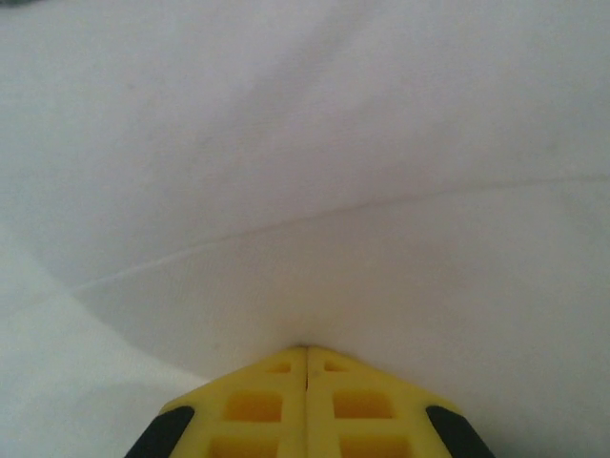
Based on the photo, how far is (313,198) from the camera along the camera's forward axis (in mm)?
91

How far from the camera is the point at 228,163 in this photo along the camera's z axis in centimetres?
9.3

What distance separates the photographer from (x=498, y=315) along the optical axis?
8.8 centimetres

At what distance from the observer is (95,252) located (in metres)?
0.099

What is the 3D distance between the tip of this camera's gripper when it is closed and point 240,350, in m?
0.019

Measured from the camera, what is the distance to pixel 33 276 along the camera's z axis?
103 mm

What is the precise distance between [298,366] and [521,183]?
64 mm

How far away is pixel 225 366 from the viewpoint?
0.322ft

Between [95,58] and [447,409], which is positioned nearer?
[447,409]

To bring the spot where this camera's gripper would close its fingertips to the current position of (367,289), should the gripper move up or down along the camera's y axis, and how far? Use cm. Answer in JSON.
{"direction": "up", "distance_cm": 2.0}

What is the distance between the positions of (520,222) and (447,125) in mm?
28

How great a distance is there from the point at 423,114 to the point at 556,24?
0.033 m

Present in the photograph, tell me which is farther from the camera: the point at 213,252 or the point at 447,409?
the point at 213,252

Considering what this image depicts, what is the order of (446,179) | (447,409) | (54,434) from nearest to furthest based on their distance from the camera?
(447,409)
(446,179)
(54,434)

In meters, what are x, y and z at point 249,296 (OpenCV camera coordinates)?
(-0.015, 0.018, 0.095)

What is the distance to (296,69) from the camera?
0.088 m

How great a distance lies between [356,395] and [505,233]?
5.0cm

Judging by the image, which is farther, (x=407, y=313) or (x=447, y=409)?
(x=407, y=313)

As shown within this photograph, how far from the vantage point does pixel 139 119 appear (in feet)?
0.313

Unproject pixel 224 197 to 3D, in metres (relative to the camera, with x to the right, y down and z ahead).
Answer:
(-0.021, -0.007, 0.094)

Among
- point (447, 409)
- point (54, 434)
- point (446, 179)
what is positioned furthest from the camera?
point (54, 434)

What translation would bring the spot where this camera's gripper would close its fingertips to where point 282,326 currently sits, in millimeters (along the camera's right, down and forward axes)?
(-7, -9, 2)

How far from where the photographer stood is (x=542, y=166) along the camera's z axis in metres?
0.083

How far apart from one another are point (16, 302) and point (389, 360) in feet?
0.342

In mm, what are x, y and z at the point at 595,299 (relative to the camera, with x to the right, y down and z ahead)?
(65, 17, 84)

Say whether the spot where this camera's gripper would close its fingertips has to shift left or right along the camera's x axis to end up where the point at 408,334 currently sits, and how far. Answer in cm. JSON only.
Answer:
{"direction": "right", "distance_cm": 2.4}

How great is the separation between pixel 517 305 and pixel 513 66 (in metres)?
0.054
